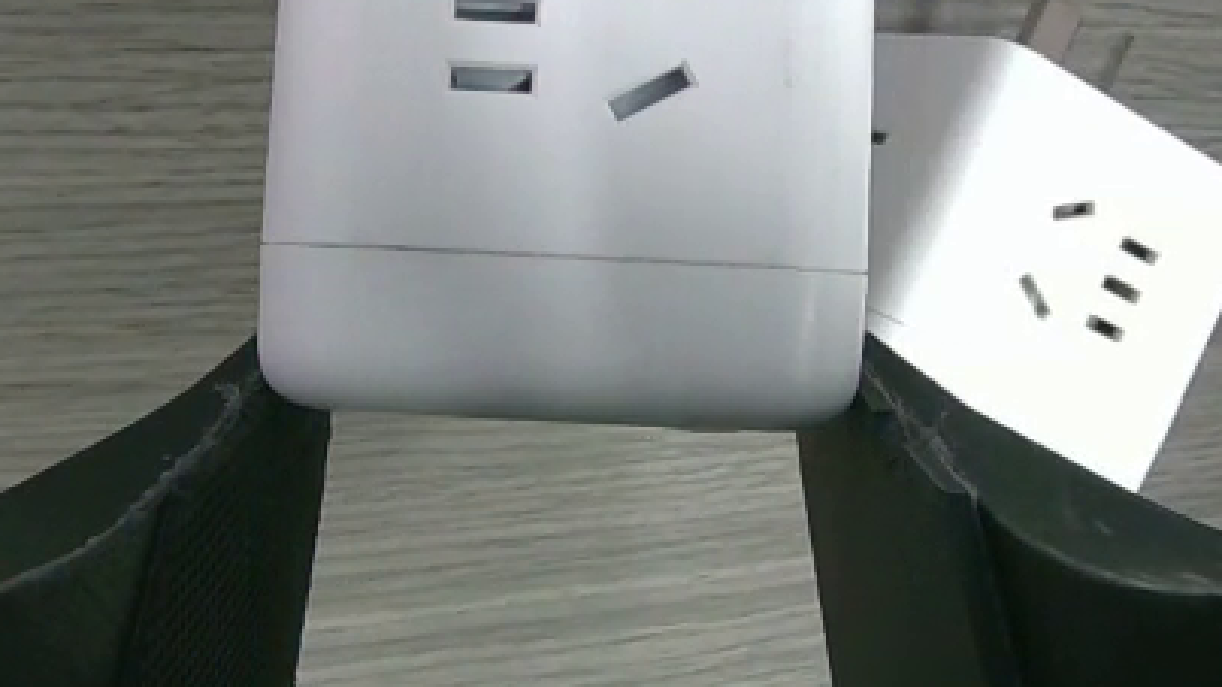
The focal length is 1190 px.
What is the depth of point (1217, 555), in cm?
7.8
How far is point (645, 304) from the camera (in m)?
0.109
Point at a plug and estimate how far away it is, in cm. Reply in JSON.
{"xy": [573, 158], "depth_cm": 10.9}
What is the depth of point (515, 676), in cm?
21.8
